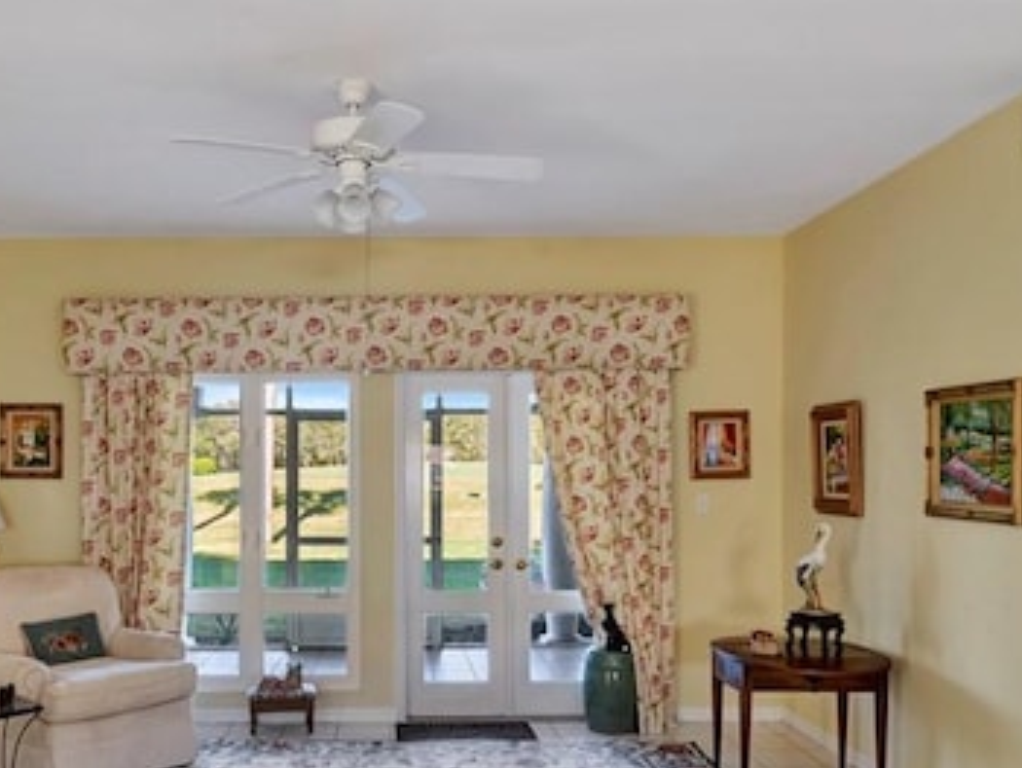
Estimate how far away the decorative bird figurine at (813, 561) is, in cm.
430.5
